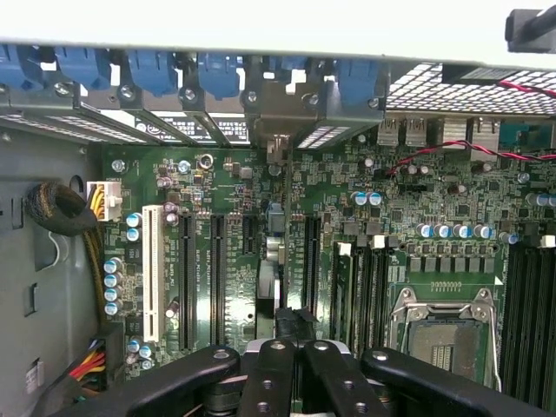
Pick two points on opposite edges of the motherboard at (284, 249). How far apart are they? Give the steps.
Actual size ≈ 27.8 cm
Edge pixels: (105, 243), (514, 257)
Size in the image = √((514 − 105)² + (257 − 243)²) = 409 px
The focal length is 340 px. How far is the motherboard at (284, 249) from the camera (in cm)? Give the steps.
Depth = focal length × actual size ÷ size in the image = 340 × 27.8 ÷ 409 = 23.1 cm
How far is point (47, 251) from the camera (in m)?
0.176
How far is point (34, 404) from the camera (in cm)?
16.8
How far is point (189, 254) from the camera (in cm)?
22.4
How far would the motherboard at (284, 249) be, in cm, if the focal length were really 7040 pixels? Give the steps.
Depth = focal length × actual size ÷ size in the image = 7040 × 27.8 ÷ 409 = 478.5 cm
